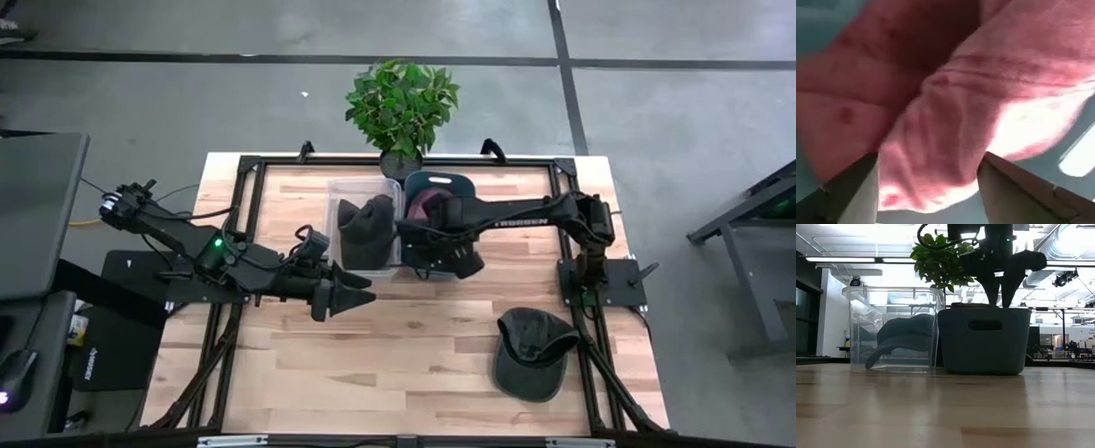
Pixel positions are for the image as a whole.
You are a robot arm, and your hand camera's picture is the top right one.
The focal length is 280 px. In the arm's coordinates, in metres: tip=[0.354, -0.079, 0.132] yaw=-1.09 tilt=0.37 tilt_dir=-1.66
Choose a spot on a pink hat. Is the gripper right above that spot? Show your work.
Pink hat: pixel (971, 70)
Spot straight below the gripper: (925, 150)
Error right in the picture ≈ 0.019 m
Error up in the picture ≈ 0.031 m
Picture right, in the arm's axes = (cos(yaw), sin(yaw)) = (cos(-1.09), sin(-1.09)) = (0.462, -0.887)
Picture up, in the arm's axes = (-sin(yaw), cos(yaw)) = (0.887, 0.462)
Move = error right × picture right + error up × picture up = 0.019 × (0.462, -0.887) + 0.031 × (0.887, 0.462) = (0.036, -0.003) m
Goal = tip + move = (0.354, -0.079) + (0.036, -0.003) = (0.390, -0.082) m
Length of the move = √(0.036² + (-0.003)²) = 0.036 m
Lined up (within 0.02 m)? 0.036 ≥ 0.02, so no
